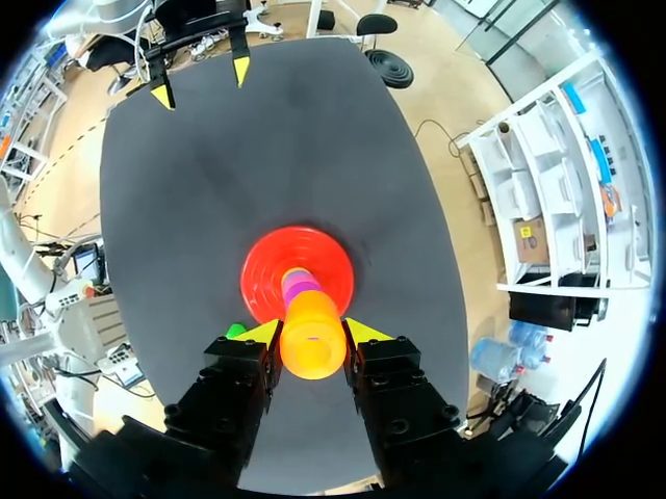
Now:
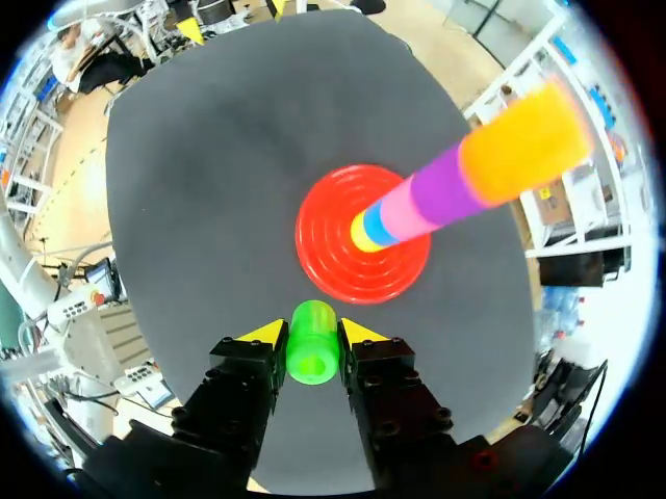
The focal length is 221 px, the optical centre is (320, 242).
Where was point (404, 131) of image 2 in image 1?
[354, 190]
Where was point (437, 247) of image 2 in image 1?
[362, 300]
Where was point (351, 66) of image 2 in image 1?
[321, 112]
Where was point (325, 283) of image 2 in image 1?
[259, 318]
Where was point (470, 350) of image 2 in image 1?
hidden
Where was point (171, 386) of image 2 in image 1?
[144, 369]
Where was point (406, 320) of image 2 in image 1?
hidden
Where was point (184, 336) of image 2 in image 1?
[158, 336]
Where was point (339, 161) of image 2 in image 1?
[286, 218]
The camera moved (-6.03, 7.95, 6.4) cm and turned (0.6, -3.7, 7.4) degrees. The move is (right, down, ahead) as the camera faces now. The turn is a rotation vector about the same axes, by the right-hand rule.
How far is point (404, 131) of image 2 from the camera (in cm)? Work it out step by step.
Match in image 1: (354, 190)
Lens distortion: too large to triangulate
Estimated depth ≈ 28.9 cm
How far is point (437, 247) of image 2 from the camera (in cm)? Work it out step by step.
Match in image 1: (362, 300)
Lens distortion: too large to triangulate
Estimated depth ≈ 27.5 cm
